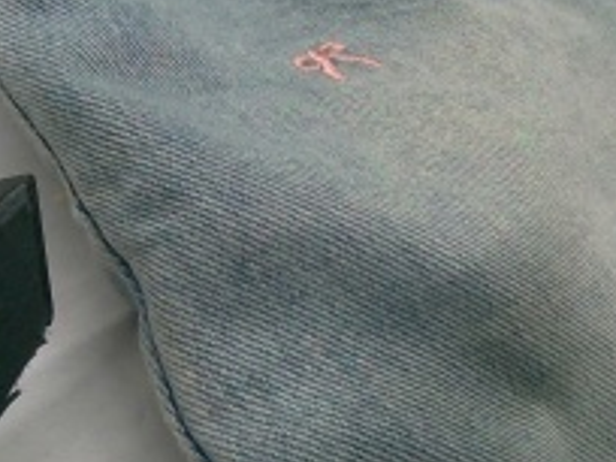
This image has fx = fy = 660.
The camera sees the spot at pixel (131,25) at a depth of 0.101 meters.
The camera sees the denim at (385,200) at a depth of 0.111 meters.
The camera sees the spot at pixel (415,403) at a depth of 0.102 meters.
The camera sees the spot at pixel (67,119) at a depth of 0.092 meters.
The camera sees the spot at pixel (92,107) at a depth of 0.094 meters.
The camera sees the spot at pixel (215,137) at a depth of 0.108 meters.
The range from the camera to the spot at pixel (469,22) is 0.155 meters.
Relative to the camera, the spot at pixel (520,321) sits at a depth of 0.113 meters.
